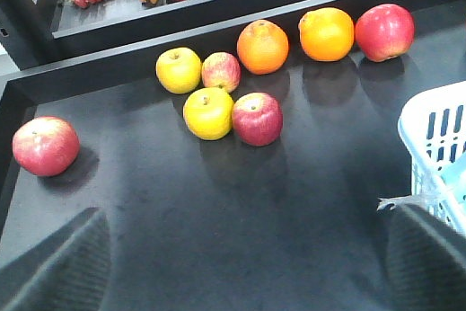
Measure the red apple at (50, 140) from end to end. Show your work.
True span ≈ 9.0 cm
Opposite edges: (24, 167), (68, 123)
Span in the image = √((68 - 24)² + (167 - 123)²) = 62 px
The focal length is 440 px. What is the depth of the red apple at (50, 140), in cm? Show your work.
Distance from the camera = focal length · true span / span in the image = 440 · 9.0 / 62 = 63.9 cm
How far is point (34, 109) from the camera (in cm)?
83.6
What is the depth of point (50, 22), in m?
1.051
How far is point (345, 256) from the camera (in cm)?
53.6
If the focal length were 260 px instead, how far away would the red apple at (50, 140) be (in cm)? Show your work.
Distance from the camera = focal length · true span / span in the image = 260 · 9.0 / 62 = 37.7 cm
